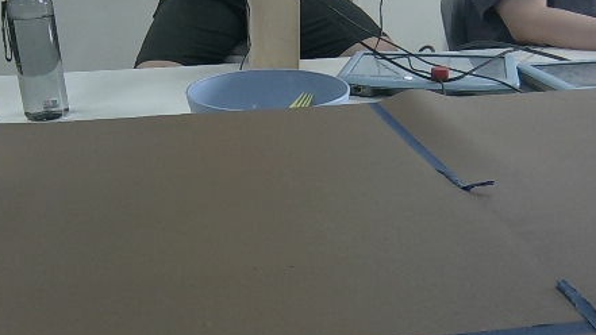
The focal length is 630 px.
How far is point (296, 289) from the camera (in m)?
0.350
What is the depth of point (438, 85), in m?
1.004
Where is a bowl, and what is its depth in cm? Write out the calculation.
Location: (249, 88)
Edge pixels: (186, 93), (347, 84)
Apparent span = √((347 - 186)² + (93 - 84)²) = 161 px
True span ≈ 19.7 cm
Distance from the camera = focal length · true span / apparent span = 630 · 19.7 / 161 = 77.1 cm
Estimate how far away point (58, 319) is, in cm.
33.0
